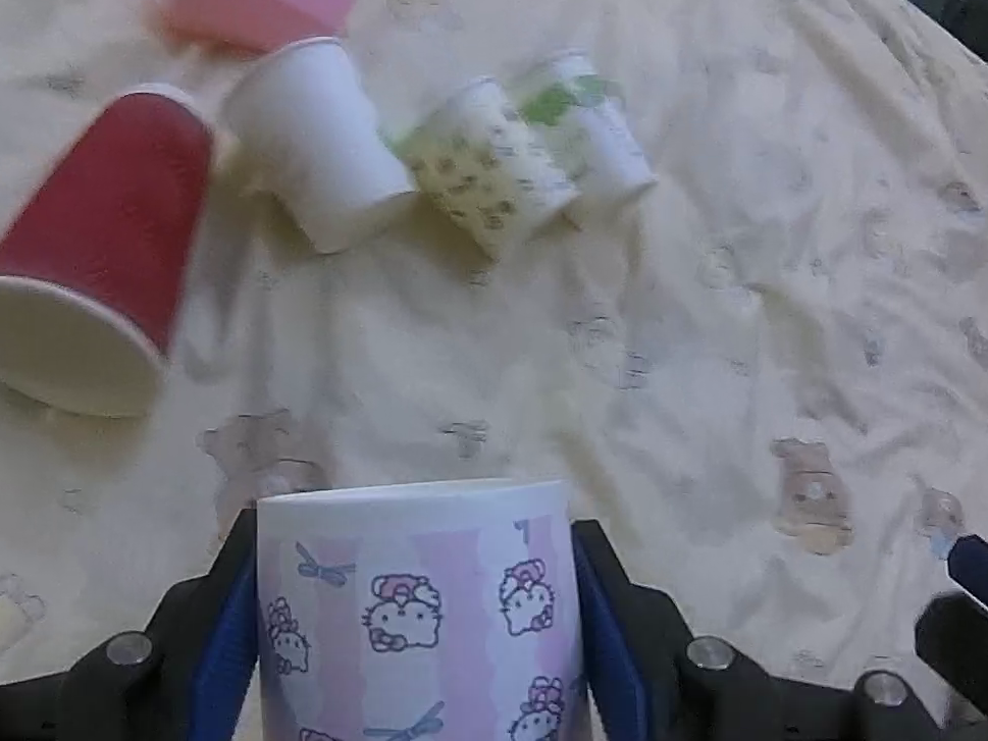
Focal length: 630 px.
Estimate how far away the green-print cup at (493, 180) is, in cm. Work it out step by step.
True span ≈ 7.1 cm
Opposite edges: (440, 108), (533, 233)
Span in the image = sqrt((533 - 440)^2 + (233 - 108)^2) = 156 px
Depth = focal length * true span / span in the image = 630 * 7.1 / 156 = 28.7 cm
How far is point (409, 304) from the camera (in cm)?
29.0
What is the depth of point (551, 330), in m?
0.303
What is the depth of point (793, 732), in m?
0.064
